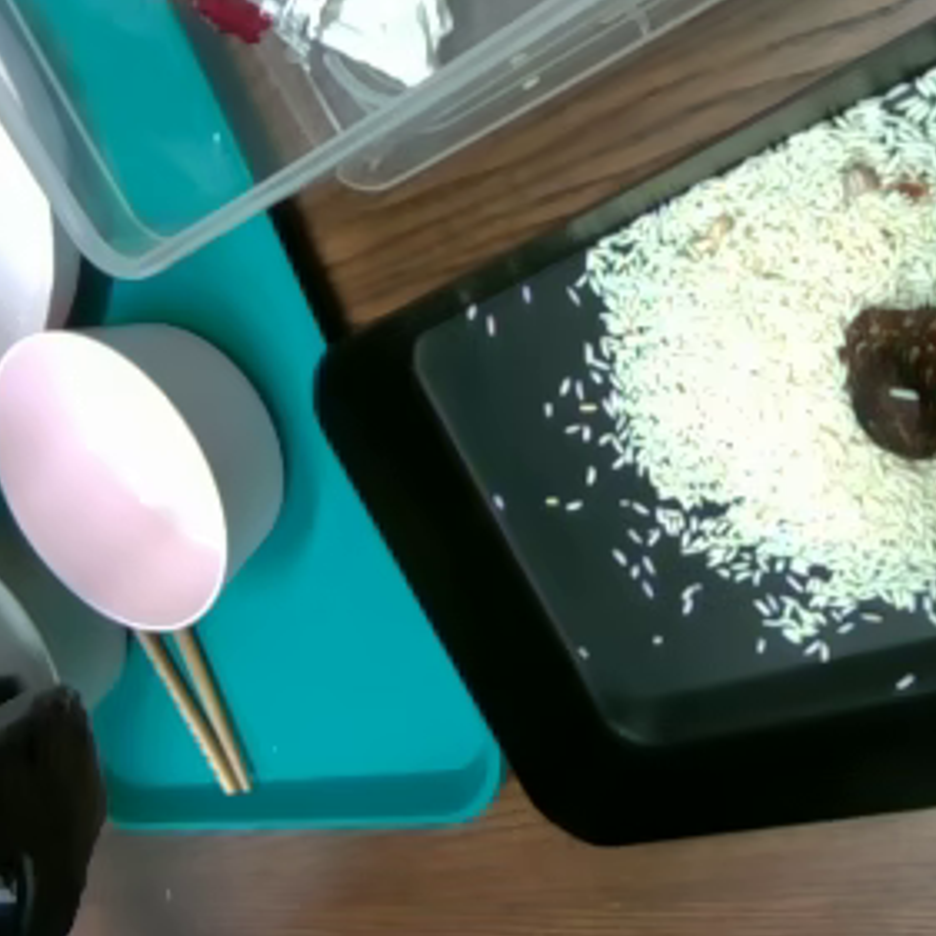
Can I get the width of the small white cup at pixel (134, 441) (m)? 0.115 m
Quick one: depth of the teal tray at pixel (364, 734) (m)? 0.452 m
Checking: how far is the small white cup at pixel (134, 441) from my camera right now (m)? 0.416 m
